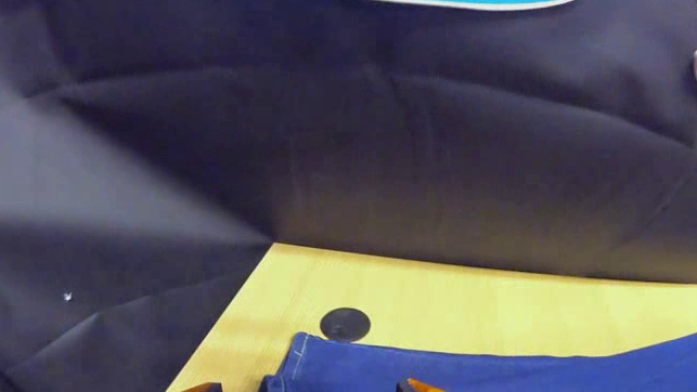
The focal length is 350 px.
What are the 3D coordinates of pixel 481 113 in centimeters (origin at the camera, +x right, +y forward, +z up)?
(10.9, 26.3, 7.8)

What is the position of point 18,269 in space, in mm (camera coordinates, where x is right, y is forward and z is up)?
(-404, 274, -89)

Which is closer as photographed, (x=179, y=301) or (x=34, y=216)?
(x=34, y=216)

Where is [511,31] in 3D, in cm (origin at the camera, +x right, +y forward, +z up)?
(11.8, 20.1, 13.4)

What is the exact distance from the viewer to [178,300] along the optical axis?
0.410 m

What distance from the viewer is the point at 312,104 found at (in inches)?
11.35

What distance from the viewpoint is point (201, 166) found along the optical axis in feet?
1.191

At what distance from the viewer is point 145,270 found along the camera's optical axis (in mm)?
380

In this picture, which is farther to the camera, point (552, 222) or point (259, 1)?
point (552, 222)

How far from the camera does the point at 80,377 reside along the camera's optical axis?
1.056 feet

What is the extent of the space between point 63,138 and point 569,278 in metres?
0.680

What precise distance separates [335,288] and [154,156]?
0.915ft

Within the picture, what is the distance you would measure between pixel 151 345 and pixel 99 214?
22.4 centimetres

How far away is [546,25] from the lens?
18.9cm

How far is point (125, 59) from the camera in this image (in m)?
0.259

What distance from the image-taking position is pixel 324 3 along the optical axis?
21.4cm

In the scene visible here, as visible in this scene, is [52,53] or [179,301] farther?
[179,301]

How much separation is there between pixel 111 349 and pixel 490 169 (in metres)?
0.536

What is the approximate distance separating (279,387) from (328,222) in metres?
0.229

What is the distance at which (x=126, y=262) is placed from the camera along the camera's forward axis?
0.364 metres

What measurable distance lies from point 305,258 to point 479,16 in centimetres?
37.6
